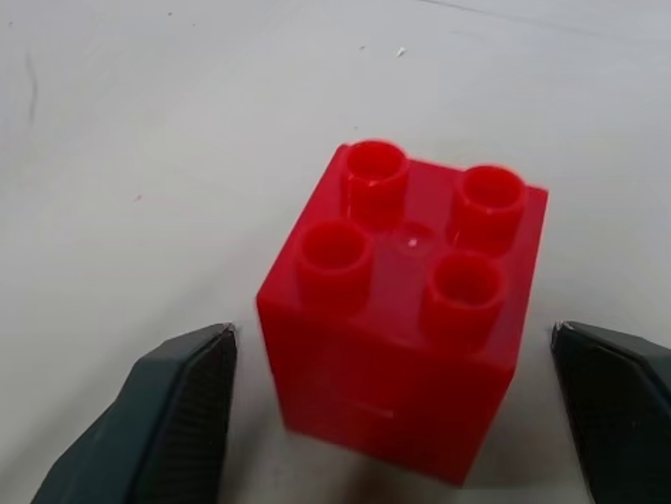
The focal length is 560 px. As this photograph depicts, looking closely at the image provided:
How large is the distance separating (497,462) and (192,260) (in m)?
0.077

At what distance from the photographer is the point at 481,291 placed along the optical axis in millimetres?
70

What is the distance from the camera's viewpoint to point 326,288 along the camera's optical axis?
2.67 inches

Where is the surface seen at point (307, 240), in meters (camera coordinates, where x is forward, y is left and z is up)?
(0.071, 0.004, 0.001)

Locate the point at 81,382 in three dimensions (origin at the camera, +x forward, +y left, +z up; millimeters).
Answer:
(107, 49, -25)

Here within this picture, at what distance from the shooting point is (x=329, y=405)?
0.278 ft

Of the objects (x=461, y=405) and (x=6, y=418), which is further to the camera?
(x=6, y=418)

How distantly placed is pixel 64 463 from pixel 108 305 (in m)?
0.062

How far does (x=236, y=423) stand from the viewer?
10.0cm

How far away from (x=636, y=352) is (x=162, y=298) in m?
0.090

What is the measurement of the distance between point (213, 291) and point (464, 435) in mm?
64

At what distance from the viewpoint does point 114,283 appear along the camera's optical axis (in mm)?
123

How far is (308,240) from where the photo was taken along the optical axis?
0.235 feet

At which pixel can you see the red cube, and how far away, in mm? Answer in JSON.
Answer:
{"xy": [403, 308], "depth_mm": 71}

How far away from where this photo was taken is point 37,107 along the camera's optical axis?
0.543 ft

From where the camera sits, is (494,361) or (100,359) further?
(100,359)

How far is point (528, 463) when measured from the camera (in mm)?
95
